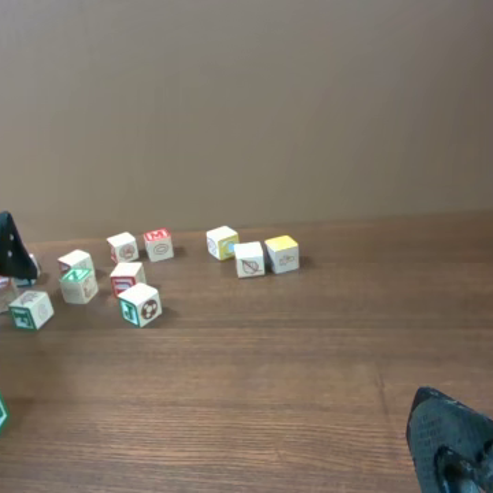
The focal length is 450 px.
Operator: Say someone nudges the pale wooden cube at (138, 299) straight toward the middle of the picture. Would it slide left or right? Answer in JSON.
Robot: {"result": "right"}
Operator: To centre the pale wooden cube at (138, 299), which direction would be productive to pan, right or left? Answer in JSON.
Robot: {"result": "left"}
